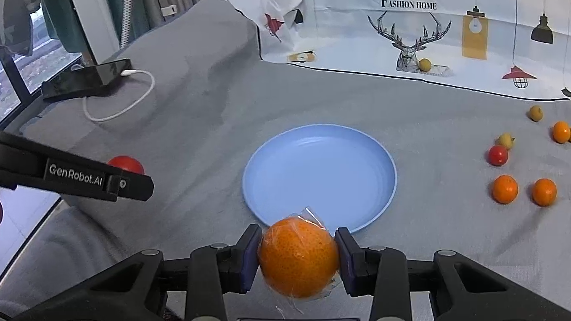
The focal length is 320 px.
(1) Sweeping your gaze from the left side of the picture, which of the black phone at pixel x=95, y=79 or the red tomato at pixel x=496, y=157 would you notice earlier?
[A] the red tomato
[B] the black phone
Solution: B
(2) If the aim is to nudge the orange fruit at pixel x=298, y=254 so it ends up nearer the black phone, should the gripper contact the orange fruit at pixel x=298, y=254 on its left or right side from the camera's perspective?
[A] left
[B] right
Solution: B
(3) Suppose someone exchanges the positions of the orange fruit at pixel x=298, y=254 and the red tomato at pixel x=496, y=157; where would the red tomato at pixel x=496, y=157 sit relative to the orange fruit at pixel x=298, y=254 in the photo, left or right?
[A] left
[B] right
Solution: A
(4) Suppose the orange fruit at pixel x=298, y=254 were placed in the black phone's spot. Would it appear smaller in the camera image than it does now?
[A] no
[B] yes
Solution: B
(5) A rope from the camera is just long enough to reach the orange fruit at pixel x=298, y=254. Would it reach the black phone too?
[A] no
[B] yes
Solution: A
